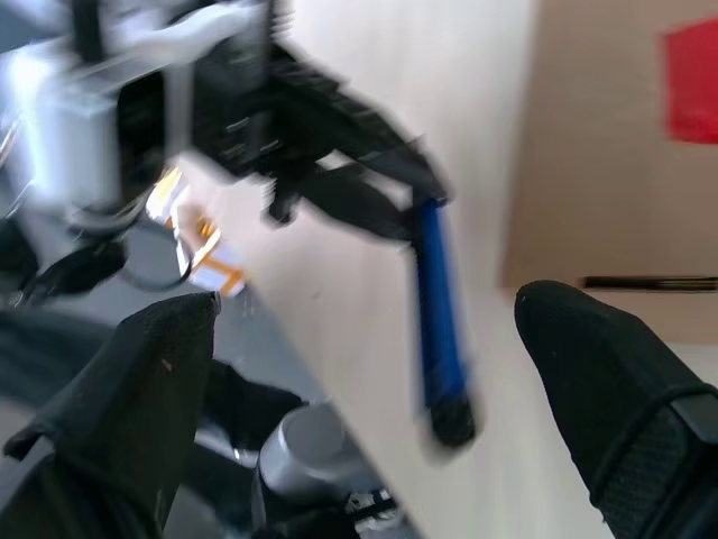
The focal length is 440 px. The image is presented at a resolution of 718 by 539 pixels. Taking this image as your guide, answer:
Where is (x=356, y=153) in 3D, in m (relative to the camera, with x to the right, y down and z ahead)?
(0.002, -0.042, 0.163)

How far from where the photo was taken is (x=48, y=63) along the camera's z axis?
4.79 inches

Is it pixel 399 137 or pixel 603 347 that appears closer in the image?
pixel 603 347

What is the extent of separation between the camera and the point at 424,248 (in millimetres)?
155

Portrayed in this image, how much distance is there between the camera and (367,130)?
162 millimetres

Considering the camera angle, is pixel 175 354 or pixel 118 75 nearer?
pixel 175 354

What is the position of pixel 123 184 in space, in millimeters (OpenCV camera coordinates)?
(-75, -27, 145)

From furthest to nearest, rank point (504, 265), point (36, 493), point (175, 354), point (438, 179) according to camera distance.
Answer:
point (504, 265) > point (438, 179) > point (175, 354) > point (36, 493)

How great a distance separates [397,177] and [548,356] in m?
0.093

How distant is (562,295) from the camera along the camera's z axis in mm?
86

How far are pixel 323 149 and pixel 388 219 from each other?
36 mm

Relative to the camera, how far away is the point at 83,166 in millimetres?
132

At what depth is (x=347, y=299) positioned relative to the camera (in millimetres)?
294

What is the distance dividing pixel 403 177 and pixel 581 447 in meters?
0.109

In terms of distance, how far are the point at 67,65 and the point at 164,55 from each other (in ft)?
0.094

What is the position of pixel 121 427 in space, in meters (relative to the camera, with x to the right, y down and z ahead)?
(-0.032, 0.022, 0.060)

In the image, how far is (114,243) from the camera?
0.318m

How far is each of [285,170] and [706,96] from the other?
0.142m

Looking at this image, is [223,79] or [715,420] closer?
[715,420]

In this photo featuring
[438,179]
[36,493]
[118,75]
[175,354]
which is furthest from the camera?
[438,179]

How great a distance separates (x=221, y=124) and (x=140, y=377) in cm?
11.7

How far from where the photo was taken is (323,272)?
12.56 inches

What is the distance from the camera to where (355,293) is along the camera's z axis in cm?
29.1
